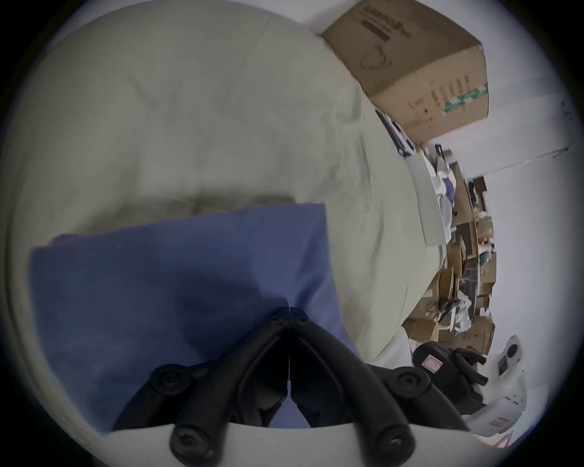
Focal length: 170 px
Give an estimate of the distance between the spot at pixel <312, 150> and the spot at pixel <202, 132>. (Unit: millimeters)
122 millimeters

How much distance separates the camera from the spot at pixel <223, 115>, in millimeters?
130 millimeters

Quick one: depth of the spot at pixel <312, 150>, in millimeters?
186 millimeters

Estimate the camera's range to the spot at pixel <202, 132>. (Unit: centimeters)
11.7 centimeters

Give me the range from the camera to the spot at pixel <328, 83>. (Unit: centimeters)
26.3 centimeters

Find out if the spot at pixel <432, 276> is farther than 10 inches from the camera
yes

